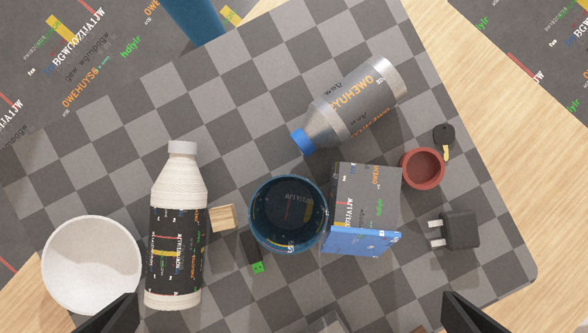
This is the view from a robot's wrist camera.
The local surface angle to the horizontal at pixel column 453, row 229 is 1°.
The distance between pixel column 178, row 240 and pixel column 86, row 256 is 134mm.
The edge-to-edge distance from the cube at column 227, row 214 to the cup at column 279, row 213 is 28mm.
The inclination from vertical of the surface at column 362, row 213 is 90°.
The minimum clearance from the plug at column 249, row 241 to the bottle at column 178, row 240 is 38mm.
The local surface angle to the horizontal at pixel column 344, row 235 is 64°.
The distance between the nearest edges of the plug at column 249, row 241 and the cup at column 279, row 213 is 20mm.
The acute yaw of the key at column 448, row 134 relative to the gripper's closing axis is 86°.
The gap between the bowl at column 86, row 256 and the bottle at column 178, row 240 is 6mm.
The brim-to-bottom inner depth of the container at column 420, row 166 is 19mm.
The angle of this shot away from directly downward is 0°.
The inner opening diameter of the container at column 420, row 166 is 38mm.
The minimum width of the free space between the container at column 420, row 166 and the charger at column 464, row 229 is 33mm.
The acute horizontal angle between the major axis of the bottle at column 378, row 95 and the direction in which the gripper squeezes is 37°.
